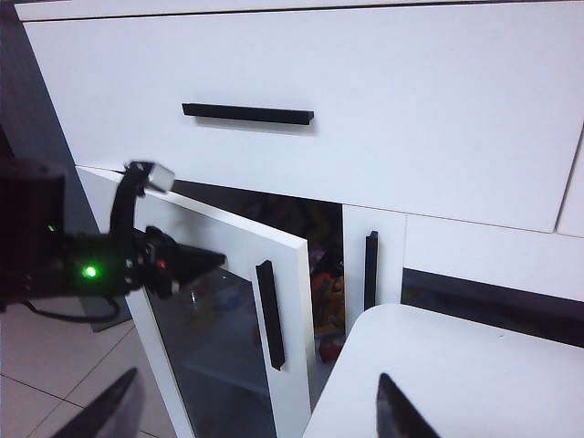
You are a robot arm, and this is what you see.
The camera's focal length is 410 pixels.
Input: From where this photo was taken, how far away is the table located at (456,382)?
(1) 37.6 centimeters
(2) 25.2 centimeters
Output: (1)
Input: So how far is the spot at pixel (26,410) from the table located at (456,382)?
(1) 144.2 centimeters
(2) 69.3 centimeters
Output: (1)
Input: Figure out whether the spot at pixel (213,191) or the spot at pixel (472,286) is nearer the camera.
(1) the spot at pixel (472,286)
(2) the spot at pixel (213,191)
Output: (1)
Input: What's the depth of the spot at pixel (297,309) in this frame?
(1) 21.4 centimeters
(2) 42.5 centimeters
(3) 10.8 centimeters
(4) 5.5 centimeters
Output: (2)
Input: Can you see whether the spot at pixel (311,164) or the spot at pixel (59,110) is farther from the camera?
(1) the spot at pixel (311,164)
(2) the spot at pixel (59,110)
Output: (2)
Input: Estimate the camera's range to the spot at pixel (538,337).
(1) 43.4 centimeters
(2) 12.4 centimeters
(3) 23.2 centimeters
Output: (1)
